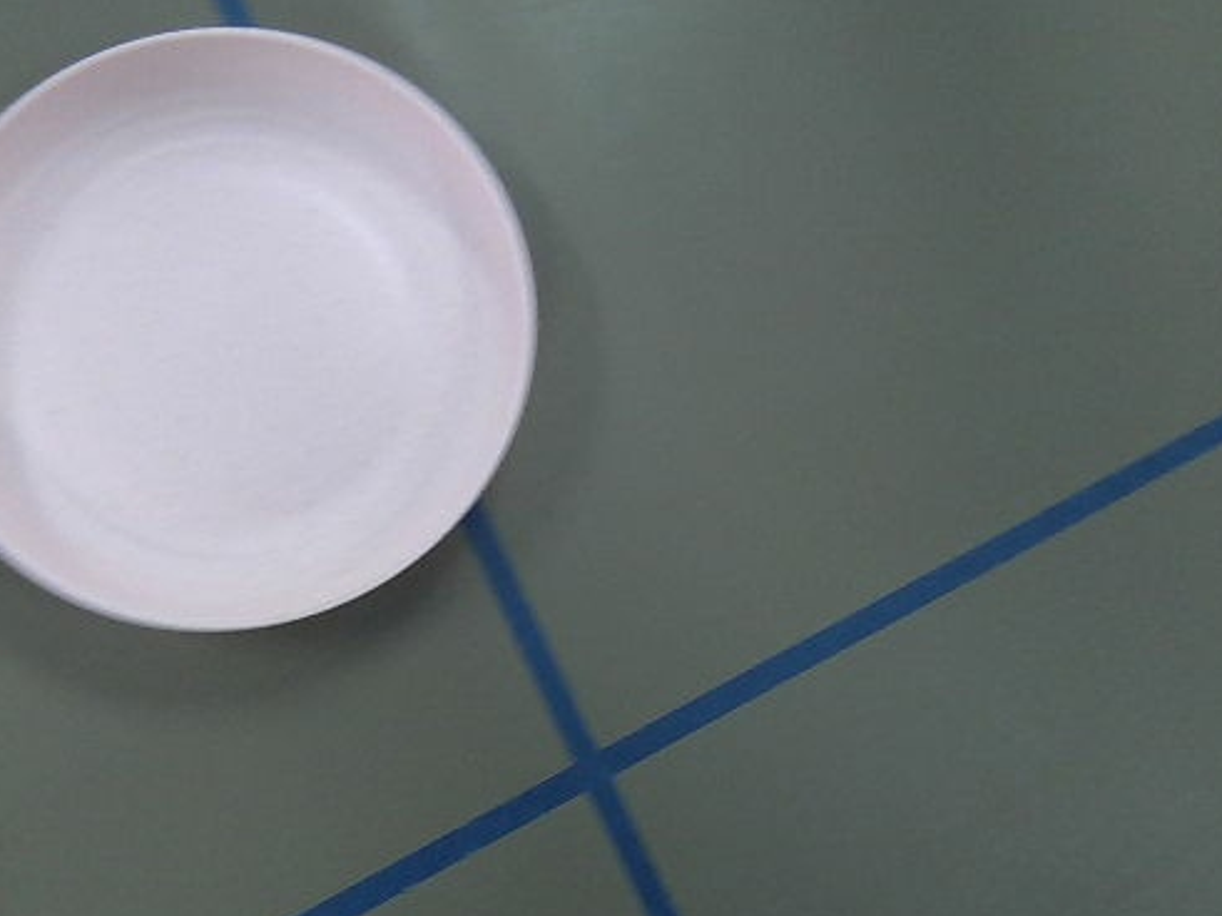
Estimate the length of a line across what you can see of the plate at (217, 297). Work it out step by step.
True size ≈ 20.4 cm
Edge pixels: (216, 31), (216, 628)
Apparent size = 628 − 31 = 597 px
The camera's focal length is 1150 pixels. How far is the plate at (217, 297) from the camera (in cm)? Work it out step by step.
Depth = focal length × true size ÷ apparent size = 1150 × 20.4 ÷ 597 = 39.3 cm
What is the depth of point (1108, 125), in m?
0.462
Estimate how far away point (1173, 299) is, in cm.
45.6
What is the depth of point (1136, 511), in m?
0.443
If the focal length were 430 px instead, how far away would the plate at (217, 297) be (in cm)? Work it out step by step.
Depth = focal length × true size ÷ apparent size = 430 × 20.4 ÷ 597 = 14.7 cm
